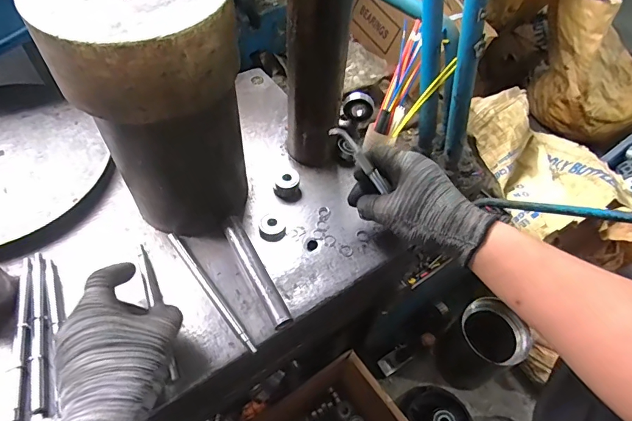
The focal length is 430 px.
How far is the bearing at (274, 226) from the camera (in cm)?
49.3
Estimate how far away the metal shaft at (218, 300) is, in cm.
44.2
